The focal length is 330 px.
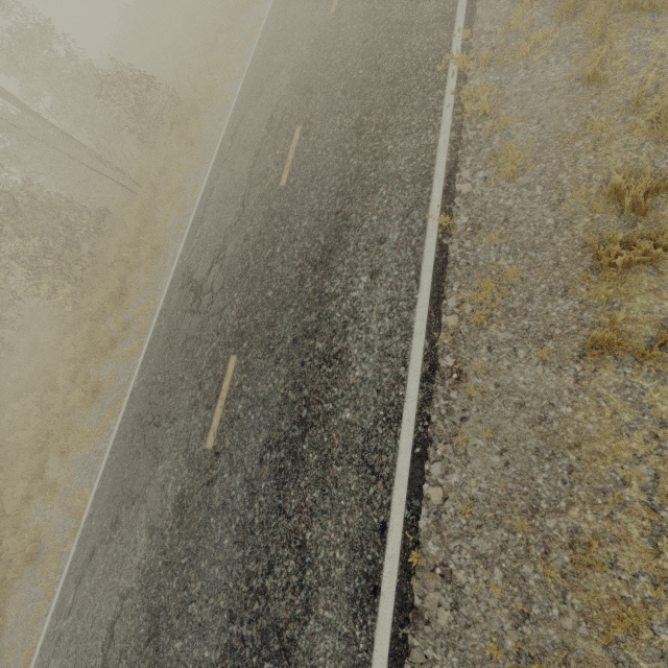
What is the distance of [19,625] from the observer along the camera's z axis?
25.5 feet

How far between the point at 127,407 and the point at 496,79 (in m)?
10.3

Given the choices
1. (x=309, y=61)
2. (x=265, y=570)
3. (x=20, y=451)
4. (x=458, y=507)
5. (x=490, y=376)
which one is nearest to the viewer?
(x=458, y=507)

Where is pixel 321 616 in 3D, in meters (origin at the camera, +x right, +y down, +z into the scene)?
(-0.15, 3.56, 4.21)

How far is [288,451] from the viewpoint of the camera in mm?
5234

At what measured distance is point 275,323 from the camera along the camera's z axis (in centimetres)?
632

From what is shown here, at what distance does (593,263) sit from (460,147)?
305 cm

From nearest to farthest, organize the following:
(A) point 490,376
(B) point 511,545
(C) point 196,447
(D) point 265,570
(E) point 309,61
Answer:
(B) point 511,545
(A) point 490,376
(D) point 265,570
(C) point 196,447
(E) point 309,61

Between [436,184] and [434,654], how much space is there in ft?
20.9

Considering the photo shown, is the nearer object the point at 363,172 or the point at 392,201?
the point at 392,201

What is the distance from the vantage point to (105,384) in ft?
30.2

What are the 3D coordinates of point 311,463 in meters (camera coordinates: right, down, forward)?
(-0.33, 1.93, 4.97)

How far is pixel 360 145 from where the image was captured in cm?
682

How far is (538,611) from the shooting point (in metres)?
3.37

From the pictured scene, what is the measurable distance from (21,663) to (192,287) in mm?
8726

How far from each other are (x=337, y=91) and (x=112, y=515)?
10.7m

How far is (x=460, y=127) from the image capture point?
19.3ft

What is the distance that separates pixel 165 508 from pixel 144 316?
552cm

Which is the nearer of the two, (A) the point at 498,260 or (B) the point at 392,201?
(A) the point at 498,260

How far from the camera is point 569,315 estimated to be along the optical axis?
4098mm

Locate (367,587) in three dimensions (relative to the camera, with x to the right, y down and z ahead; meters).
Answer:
(0.41, 3.09, 4.08)

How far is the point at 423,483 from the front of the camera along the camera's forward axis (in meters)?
4.27

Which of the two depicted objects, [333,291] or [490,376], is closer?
[490,376]
